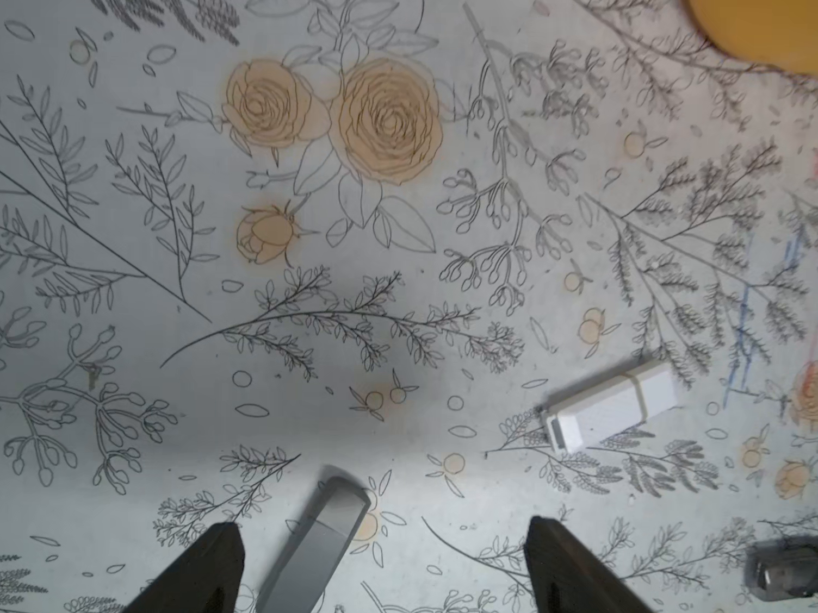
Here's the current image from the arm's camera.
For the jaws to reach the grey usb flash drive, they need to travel 2.1 centimetres left, 3.9 centimetres down and 2.2 centimetres forward.
